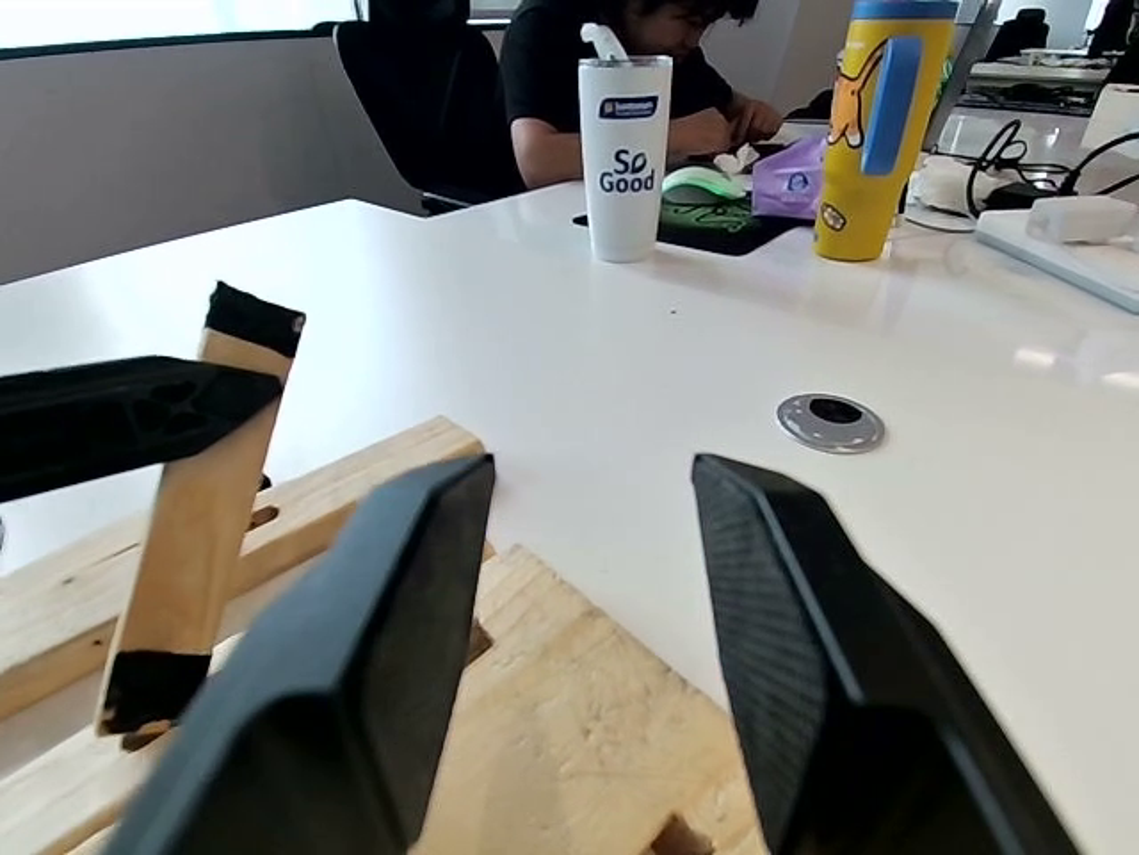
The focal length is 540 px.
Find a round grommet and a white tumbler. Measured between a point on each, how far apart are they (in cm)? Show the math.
Round grommet: pixel (828, 423), depth ≈ 30.9 cm
White tumbler: pixel (623, 93), depth ≈ 47.1 cm
Difference across the image ≈ 31.3 cm
Depth difference = 47.1 - 30.9 = 16.2 cm
Straight-line distance = √(difference across the image² + depth difference²) = √(31.3² + 16.2²) = 35.2 cm
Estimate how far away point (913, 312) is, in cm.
43.7
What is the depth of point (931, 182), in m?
0.656
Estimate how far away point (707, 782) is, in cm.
14.2
